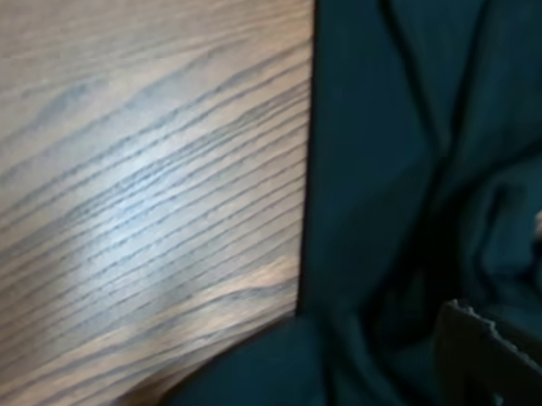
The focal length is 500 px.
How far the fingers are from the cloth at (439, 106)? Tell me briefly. Approximately 26.4 cm.
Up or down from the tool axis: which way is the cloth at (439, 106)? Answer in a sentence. Move the gripper down.
